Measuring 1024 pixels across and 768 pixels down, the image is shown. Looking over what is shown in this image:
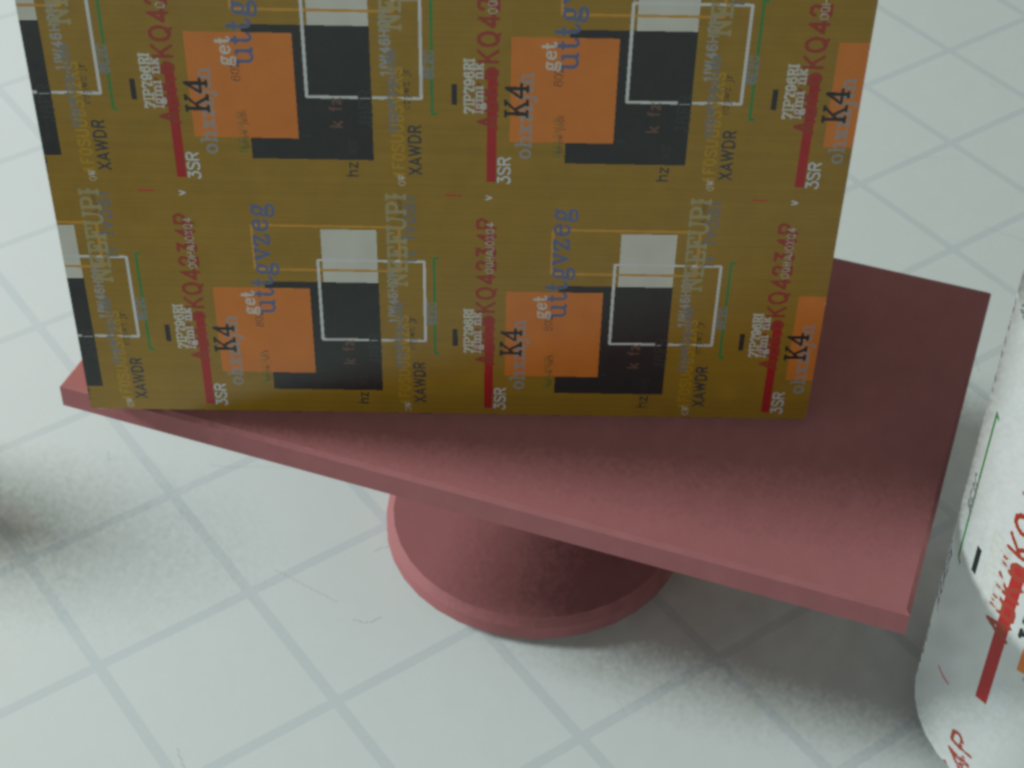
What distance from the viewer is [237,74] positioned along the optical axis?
14.38 inches

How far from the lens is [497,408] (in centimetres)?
42.6

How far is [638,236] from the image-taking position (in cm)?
39.2

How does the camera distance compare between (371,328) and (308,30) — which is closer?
(308,30)

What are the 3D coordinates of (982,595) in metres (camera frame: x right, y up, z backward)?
(0.103, -0.046, -0.399)

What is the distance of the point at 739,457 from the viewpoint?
1.377 ft

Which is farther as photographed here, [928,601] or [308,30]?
[928,601]

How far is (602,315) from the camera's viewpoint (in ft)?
1.336

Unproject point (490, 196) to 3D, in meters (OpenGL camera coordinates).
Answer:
(-0.005, 0.040, -0.385)

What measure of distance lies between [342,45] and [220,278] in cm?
6.7

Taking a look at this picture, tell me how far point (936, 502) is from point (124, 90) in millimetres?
199

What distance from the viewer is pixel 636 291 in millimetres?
403

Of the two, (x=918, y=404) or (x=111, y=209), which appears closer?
(x=111, y=209)

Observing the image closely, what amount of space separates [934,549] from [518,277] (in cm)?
16.2

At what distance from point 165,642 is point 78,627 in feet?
0.077

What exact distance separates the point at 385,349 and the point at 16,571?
0.445ft

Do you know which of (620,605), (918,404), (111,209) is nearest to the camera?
(111,209)

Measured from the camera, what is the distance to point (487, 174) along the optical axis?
381 mm

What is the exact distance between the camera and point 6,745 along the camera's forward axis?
0.441m

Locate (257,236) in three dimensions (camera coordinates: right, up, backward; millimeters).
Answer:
(-55, 32, -393)

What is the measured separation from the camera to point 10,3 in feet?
2.282

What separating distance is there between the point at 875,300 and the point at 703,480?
8.1 cm

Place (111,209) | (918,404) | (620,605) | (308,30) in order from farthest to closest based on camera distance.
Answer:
(620,605)
(918,404)
(111,209)
(308,30)
